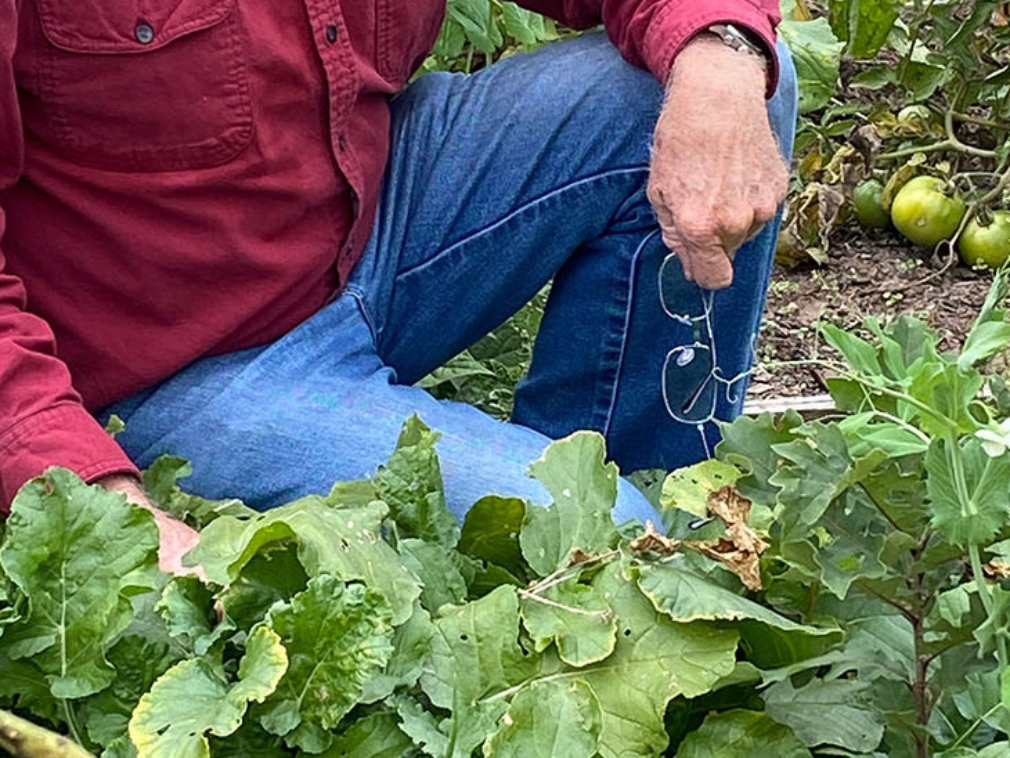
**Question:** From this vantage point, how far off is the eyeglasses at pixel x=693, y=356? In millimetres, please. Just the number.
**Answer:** 1946

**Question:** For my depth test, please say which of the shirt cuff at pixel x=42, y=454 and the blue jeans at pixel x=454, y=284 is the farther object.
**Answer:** blue jeans

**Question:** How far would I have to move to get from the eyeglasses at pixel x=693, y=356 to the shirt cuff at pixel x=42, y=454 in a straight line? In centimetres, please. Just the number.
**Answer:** 48.2

